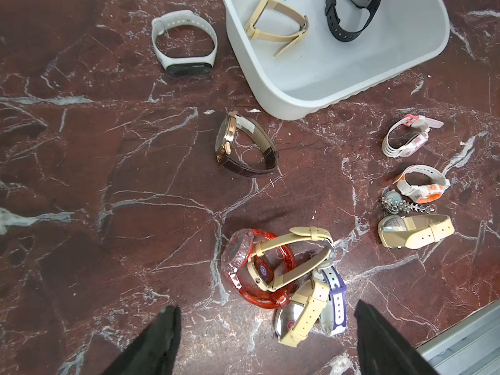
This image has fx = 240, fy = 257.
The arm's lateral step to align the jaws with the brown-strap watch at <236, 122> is 3cm left.
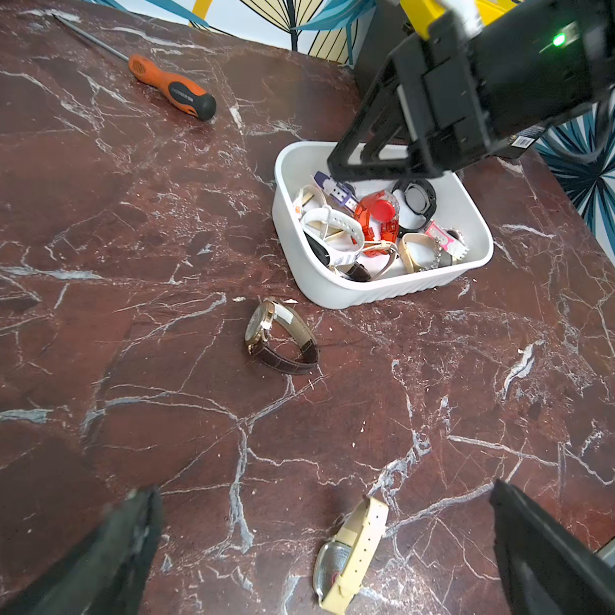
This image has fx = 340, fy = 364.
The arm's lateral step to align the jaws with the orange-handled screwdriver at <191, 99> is 15cm left.
